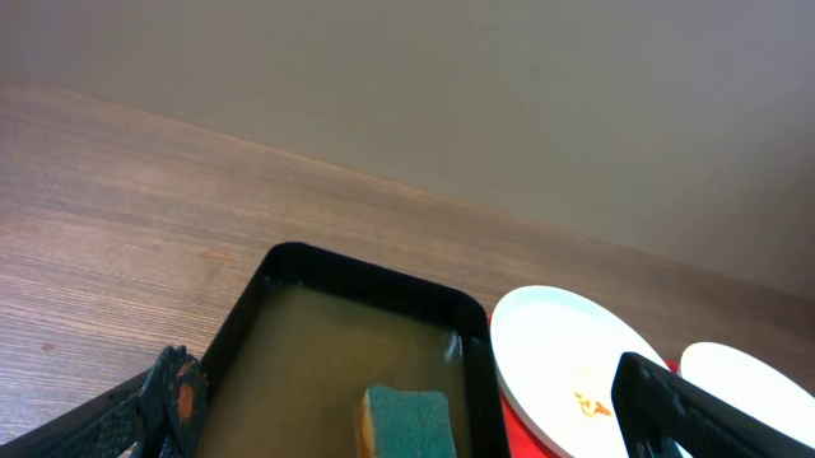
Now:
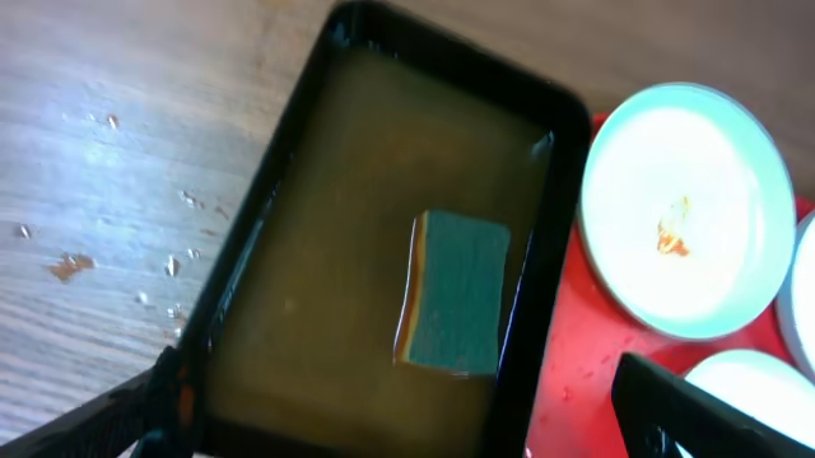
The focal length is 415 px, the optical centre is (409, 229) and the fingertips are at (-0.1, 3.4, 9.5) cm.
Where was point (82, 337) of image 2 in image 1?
out of view
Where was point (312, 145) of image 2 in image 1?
[249, 356]
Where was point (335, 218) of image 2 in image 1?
[275, 416]
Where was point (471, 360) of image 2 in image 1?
out of view
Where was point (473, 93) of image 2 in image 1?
[387, 308]
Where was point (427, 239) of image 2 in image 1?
[371, 412]
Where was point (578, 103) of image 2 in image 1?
[469, 297]
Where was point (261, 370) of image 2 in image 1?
out of view
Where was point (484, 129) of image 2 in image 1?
[401, 334]
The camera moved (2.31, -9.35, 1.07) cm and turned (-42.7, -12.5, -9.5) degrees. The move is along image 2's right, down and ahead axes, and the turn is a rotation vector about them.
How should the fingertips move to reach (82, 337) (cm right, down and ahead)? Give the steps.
In image 1: out of view, so can't triangulate
Estimated depth ≈ 21.5 cm
Right of the camera ≈ -17.2 cm
Down from the camera ≈ 5.7 cm
Offset = (right, down, depth) - fingertips = (-17.2, 5.7, 21.5) - (-0.1, 3.4, 9.5) = (-17.1, 2.3, 12.0) cm
Is that point where the fingertips would close? no
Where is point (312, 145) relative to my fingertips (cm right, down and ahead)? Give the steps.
In image 1: (249, 356)
Lens distortion: small
Corrected for the turn = (249, 356) rotated by (42.7, 12.5, 9.5) degrees = (350, 9)
Shift in y = 9 - 145 = -136 px
Pixels from centre = 9 - 229 = -220 px
Depth = (focal length · move down - pixels from centre · move ahead) / shift = (415 · (-9.35) - (-220) · 1.07) / (-136) = (-3880.25 - (-235.4)) / (-136) = -3644.85 / (-136) = 26.8 cm
Right of the camera = (x - centre x) · depth / focal length = (312 - 409) · 26.8 / 415 = -6.3 cm
Down from the camera = (y - centre y) · depth / focal length = (145 - 229) · 26.8 / 415 = -5.4 cm
Offset = (right, down, depth) - fingertips = (-6.3, -5.4, 26.8) - (-0.1, 3.4, 9.5) = (-6.2, -8.8, 17.3) cm
Is that point where the fingertips would close? no
